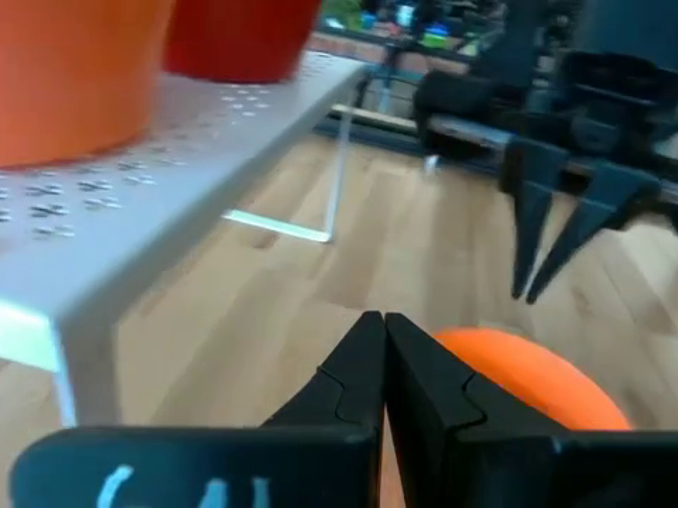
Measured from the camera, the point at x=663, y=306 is 17 in away.
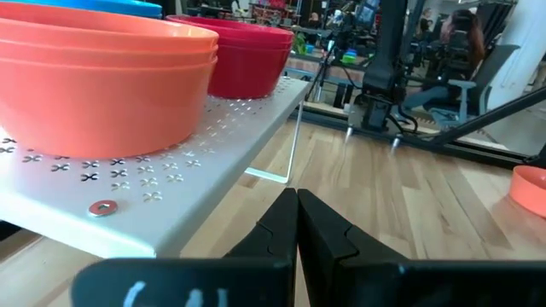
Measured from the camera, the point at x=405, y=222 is 15 in away.
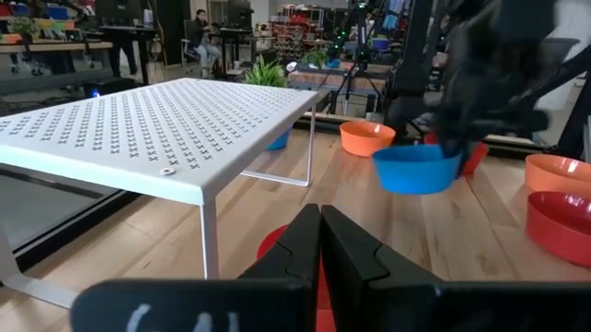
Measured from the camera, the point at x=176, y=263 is 13 in away.
